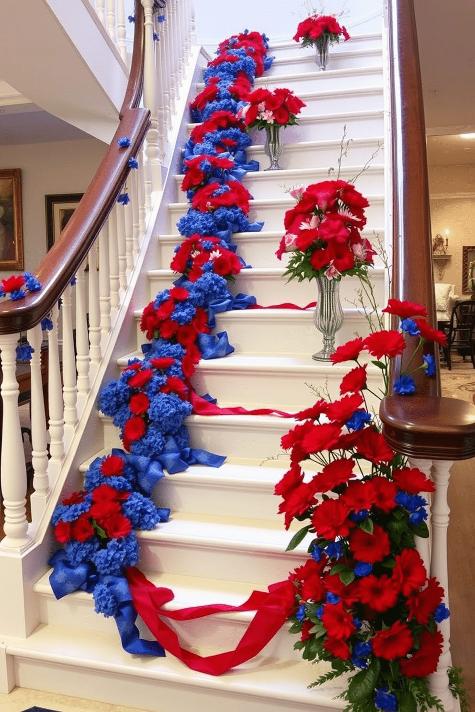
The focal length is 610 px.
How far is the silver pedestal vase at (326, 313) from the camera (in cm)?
232.8
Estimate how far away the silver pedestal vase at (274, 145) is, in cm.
326.6
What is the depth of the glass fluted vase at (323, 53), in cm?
395.7
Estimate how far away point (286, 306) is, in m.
2.670
